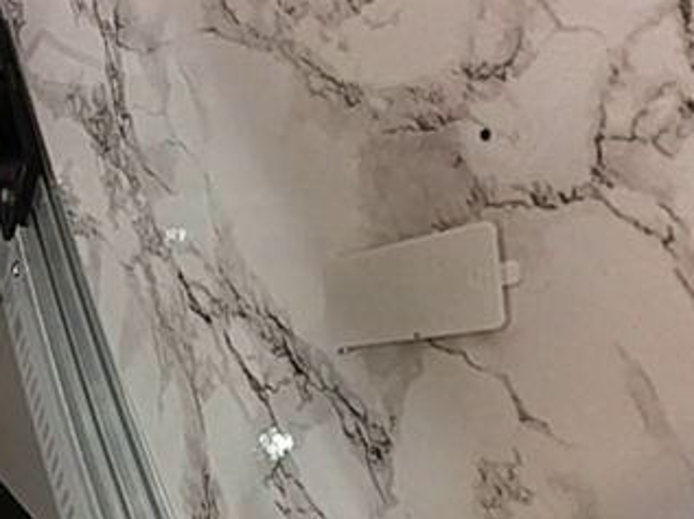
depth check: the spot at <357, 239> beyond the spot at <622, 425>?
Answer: yep
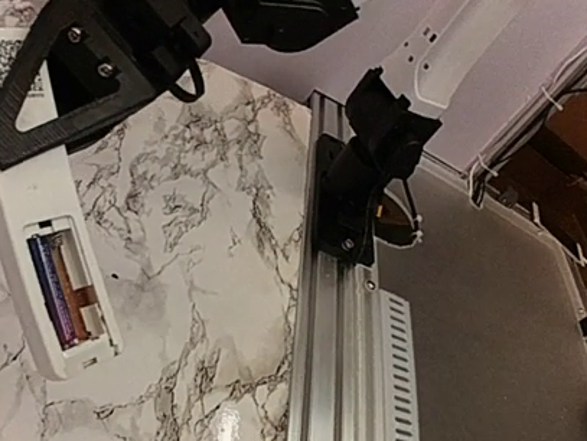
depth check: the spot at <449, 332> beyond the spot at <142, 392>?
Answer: yep
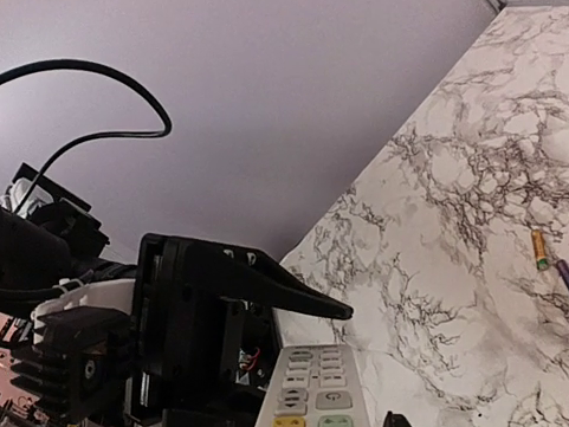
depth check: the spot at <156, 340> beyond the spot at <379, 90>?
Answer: nope
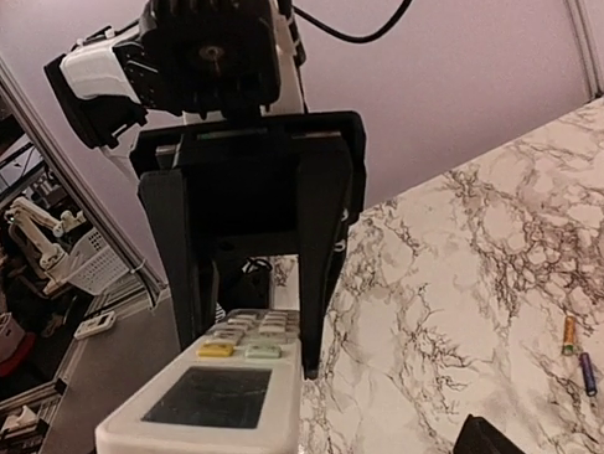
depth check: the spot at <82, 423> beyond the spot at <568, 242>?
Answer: yep
